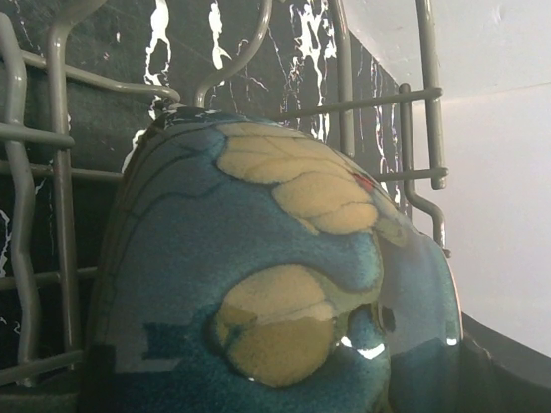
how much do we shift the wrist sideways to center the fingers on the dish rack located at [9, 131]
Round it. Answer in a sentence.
The lateral shift required before the jaws line up with the dish rack located at [9, 131] is 7 cm to the left.
